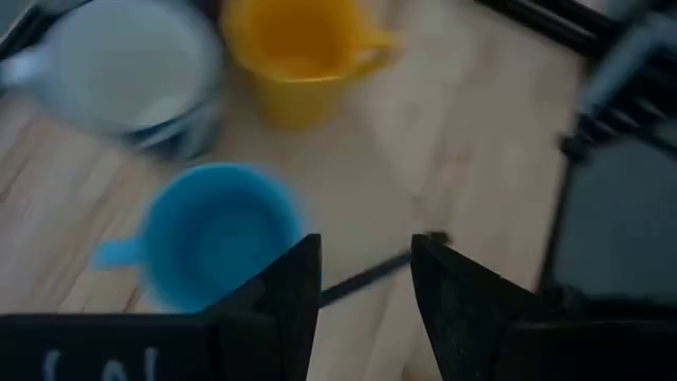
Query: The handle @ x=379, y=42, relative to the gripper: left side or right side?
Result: right
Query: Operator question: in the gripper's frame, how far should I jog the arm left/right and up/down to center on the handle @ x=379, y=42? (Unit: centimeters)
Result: right: 1.7 / up: 7.4
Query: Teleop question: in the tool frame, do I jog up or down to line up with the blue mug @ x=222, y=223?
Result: down
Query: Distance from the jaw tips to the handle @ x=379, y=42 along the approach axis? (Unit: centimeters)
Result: 17.0
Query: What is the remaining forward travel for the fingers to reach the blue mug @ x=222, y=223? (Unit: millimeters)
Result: 118
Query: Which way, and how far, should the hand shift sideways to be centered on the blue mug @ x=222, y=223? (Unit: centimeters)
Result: left: 9.2
